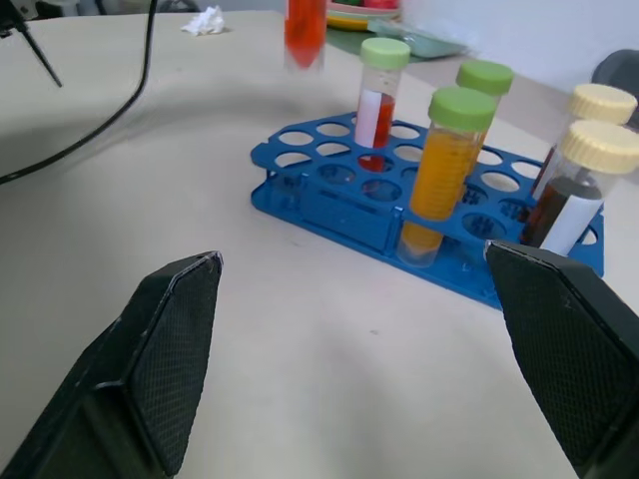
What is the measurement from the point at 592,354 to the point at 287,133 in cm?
32.9

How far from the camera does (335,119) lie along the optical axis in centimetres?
35.7

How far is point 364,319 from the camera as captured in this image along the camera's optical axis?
0.766 ft

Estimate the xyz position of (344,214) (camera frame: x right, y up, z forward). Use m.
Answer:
(0.022, 0.017, 0.279)

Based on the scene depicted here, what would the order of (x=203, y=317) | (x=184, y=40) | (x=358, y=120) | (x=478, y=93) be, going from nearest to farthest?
1. (x=203, y=317)
2. (x=478, y=93)
3. (x=358, y=120)
4. (x=184, y=40)

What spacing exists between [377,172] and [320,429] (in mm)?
206

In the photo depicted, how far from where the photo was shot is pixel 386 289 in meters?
0.26

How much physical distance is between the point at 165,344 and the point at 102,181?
295 millimetres

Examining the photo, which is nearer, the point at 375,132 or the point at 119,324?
the point at 119,324

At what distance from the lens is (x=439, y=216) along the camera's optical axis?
0.25 metres

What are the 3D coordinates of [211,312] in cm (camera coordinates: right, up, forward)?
(-2.3, -1.7, 9.0)

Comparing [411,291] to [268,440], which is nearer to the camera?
[268,440]

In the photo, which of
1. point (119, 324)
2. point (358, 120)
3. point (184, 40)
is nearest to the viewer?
point (119, 324)

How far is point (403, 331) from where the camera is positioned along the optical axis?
0.23 m

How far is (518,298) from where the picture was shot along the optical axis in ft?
0.28

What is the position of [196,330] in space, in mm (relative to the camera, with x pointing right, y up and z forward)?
(-24, -19, 80)

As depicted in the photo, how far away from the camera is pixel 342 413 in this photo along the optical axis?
0.607 ft

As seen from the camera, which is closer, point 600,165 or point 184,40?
point 600,165

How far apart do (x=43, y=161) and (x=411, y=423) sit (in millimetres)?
336

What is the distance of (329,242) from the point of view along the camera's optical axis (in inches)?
11.36

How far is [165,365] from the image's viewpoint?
0.07 m

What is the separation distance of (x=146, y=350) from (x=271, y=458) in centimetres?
13.2

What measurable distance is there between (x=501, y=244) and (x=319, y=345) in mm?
140
